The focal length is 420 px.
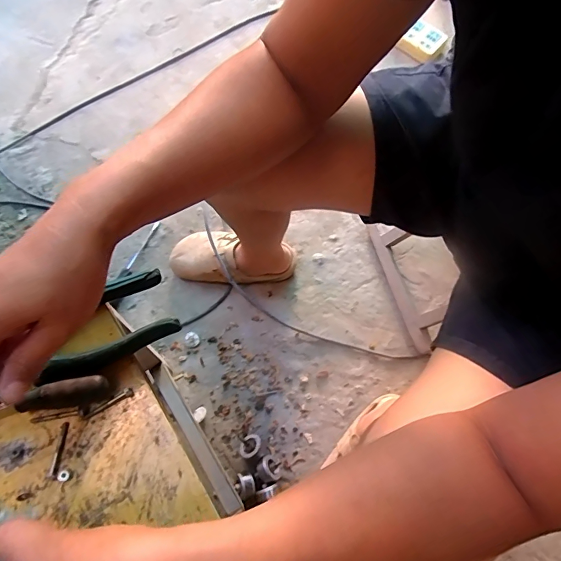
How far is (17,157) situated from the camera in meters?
0.916

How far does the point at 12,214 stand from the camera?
34.38 inches

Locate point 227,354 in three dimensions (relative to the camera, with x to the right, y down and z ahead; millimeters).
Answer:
(-101, 141, 794)

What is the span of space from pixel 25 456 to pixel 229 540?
0.212 meters

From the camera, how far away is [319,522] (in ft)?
0.722

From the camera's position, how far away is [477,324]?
0.391 meters

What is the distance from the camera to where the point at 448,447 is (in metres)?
0.253

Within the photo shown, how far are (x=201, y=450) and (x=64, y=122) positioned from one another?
2.554 ft

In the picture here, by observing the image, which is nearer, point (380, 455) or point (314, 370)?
point (380, 455)

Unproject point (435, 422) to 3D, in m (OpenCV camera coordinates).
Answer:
(0.103, 0.094, 0.276)

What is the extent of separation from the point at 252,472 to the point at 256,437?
5.9 cm

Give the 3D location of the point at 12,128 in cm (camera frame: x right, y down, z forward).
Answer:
(-62.5, -35.4, 97.3)

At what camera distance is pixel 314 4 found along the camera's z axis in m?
0.277

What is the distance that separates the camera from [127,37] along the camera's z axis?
1037mm

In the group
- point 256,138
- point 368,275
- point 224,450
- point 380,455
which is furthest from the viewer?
point 368,275

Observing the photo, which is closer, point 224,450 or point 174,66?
point 224,450

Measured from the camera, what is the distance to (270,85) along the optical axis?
0.313m

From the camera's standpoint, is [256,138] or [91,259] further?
[256,138]

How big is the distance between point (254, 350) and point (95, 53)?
832mm

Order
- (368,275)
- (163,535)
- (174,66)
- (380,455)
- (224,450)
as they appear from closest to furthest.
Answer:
(163,535)
(380,455)
(224,450)
(368,275)
(174,66)

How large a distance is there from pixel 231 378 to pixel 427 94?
0.564 meters

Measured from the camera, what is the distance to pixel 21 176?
0.896 metres

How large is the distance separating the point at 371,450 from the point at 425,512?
4.5cm
